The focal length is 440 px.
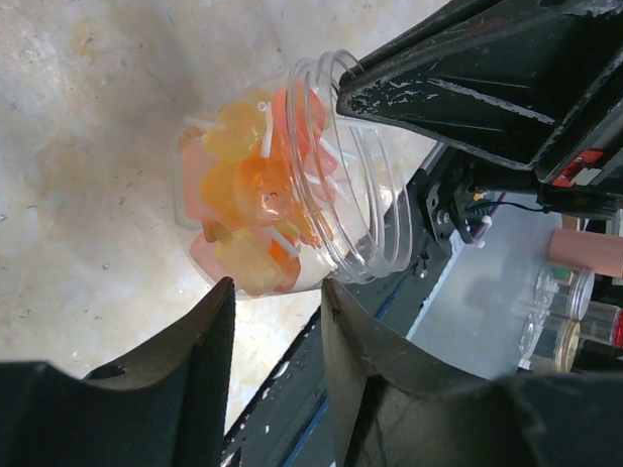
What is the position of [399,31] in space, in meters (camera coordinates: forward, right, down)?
(0.319, 0.063, -0.146)

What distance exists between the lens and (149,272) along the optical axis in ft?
0.645

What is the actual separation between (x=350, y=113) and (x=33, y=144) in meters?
0.120

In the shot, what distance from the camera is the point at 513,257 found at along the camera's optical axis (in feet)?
2.075

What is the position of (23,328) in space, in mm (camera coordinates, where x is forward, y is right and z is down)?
(159, -111, 37)

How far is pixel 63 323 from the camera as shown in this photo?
0.170 metres

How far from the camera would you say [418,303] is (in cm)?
41.4

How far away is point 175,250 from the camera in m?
0.206

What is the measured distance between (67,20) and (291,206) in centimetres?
10.8

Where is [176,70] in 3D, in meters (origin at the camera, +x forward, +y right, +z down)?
(0.189, -0.060, -0.073)

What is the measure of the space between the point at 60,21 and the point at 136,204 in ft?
0.245

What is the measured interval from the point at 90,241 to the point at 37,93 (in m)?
0.059

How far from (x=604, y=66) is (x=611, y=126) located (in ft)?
0.068

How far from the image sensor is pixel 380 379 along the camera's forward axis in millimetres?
72

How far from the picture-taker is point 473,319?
0.548m

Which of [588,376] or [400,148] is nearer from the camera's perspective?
[588,376]

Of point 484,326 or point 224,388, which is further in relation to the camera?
point 484,326

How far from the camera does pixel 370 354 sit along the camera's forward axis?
0.087m

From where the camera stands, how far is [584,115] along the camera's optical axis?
15.2 centimetres

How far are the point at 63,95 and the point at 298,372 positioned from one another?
0.220 meters

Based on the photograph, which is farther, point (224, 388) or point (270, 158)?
point (270, 158)

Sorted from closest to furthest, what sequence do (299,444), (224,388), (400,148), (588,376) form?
1. (588,376)
2. (224,388)
3. (299,444)
4. (400,148)

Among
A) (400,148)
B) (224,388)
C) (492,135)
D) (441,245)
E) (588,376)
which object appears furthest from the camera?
(441,245)
